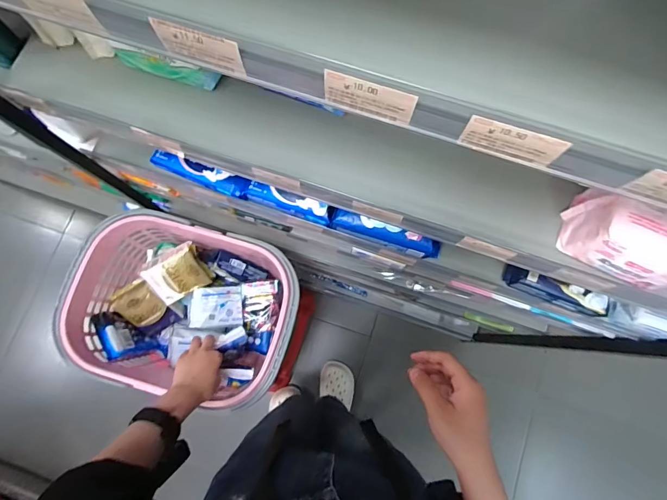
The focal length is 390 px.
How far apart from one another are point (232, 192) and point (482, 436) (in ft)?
1.47

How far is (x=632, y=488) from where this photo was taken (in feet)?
4.89

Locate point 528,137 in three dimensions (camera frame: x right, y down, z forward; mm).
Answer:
(109, -63, 219)

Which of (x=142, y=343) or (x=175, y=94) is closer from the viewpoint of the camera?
(x=175, y=94)

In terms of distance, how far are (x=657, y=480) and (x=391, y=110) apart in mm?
1934

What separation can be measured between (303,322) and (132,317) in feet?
1.91

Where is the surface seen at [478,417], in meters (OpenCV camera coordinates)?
(0.153, 0.177, 0.414)

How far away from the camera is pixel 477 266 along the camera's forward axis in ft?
1.94

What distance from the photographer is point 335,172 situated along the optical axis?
0.89m

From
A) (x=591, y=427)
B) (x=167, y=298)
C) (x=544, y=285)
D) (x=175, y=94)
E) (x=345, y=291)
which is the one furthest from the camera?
(x=591, y=427)

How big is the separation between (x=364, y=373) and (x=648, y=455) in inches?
44.99

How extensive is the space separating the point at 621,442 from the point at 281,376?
1.34 metres

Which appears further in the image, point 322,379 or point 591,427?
point 591,427

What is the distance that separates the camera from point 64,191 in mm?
1353

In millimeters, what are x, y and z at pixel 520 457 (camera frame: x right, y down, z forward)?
(765, 849, 1606)

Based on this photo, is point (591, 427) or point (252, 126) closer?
point (252, 126)

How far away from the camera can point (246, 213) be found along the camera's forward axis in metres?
0.69

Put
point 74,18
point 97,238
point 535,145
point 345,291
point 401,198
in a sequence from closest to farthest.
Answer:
point 535,145
point 74,18
point 97,238
point 401,198
point 345,291

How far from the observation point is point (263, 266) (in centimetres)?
86.1

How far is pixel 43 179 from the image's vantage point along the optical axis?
128.9 cm

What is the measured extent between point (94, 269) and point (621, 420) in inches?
72.91

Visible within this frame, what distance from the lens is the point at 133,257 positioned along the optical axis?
0.80 metres

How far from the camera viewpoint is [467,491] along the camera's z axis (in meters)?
0.39
